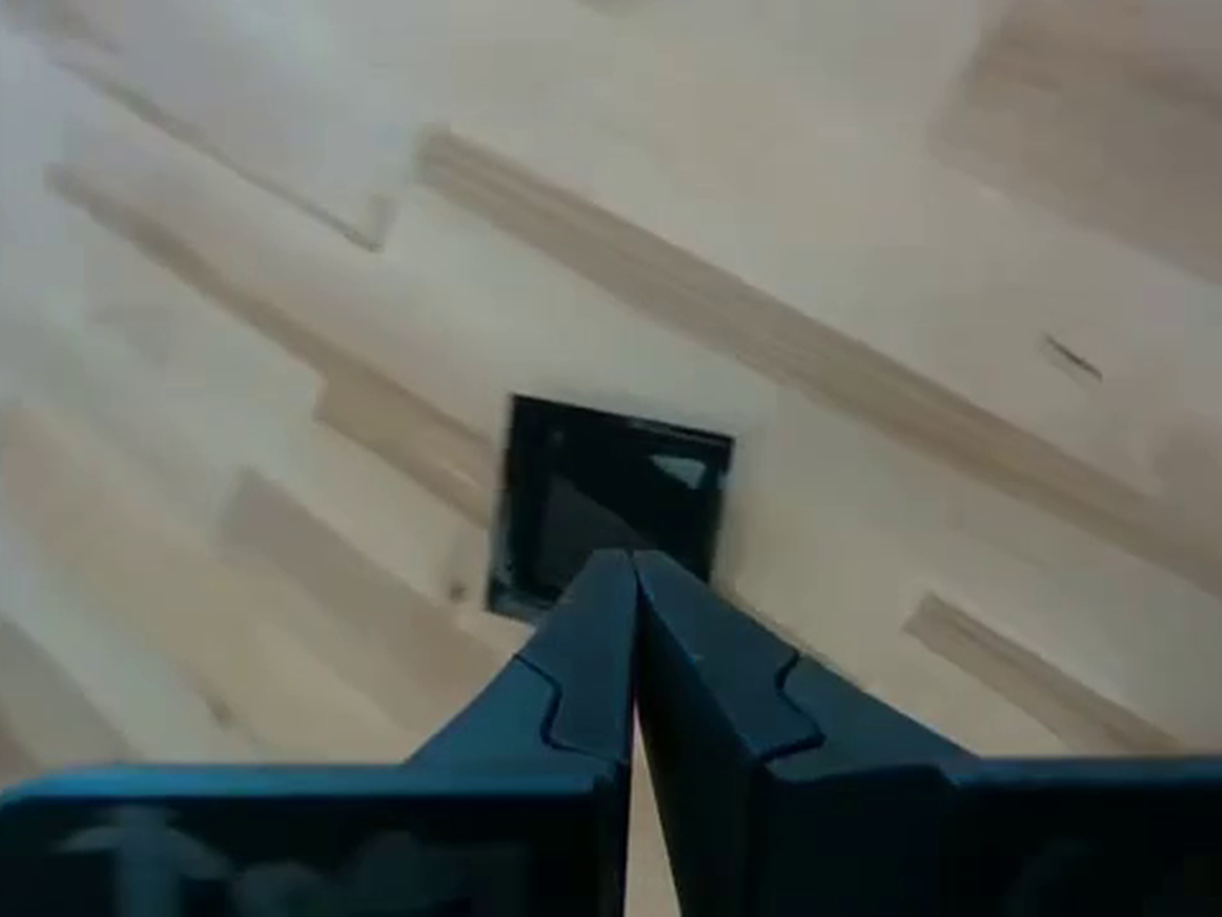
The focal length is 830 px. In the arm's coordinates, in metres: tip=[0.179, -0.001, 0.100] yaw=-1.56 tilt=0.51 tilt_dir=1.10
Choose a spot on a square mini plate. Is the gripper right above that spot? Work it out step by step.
Square mini plate: at (614, 480)
Where the gripper would land: (810, 475)
Error right in the picture ≈ -0.051 m
Error up in the picture ≈ -0.004 m
Picture right, in the arm's axes = (cos(yaw), sin(yaw)) = (cos(-1.56), sin(-1.56)) = (0.011, -1.000)
Picture up, in the arm's axes = (-sin(yaw), cos(yaw)) = (1.000, 0.011)
Move = error right × picture right + error up × picture up = -0.051 × (0.011, -1.000) + (-0.004) × (1.000, 0.011) = (-0.005, 0.051) m
Goal = tip + move = (0.179, -0.001) + (-0.005, 0.051) = (0.174, 0.050) m
Distance to move = √((-0.005)² + 0.051²) = 0.051 m
Lined up (within 0.02 m)? 0.051 ≥ 0.02, so no
